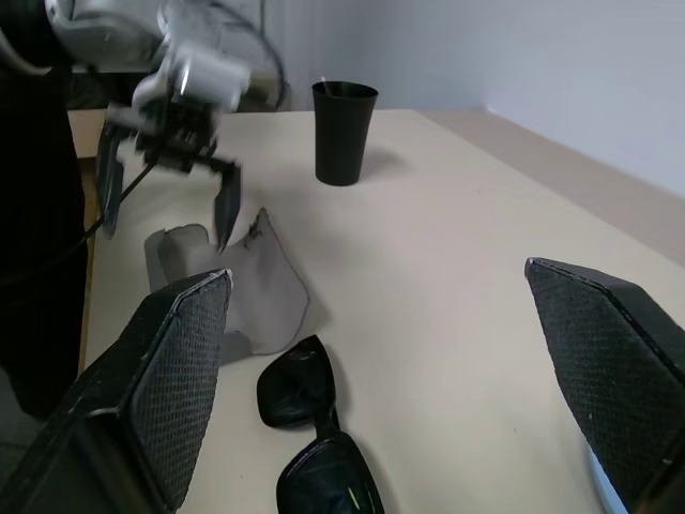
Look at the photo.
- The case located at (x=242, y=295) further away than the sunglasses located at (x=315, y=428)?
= Yep.
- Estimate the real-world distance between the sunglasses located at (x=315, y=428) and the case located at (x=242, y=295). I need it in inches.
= 5.6
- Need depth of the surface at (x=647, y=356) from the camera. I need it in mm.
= 63
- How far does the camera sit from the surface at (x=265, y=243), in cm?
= 42.6
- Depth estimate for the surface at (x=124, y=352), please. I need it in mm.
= 64
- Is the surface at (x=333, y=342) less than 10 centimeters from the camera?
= Nope.
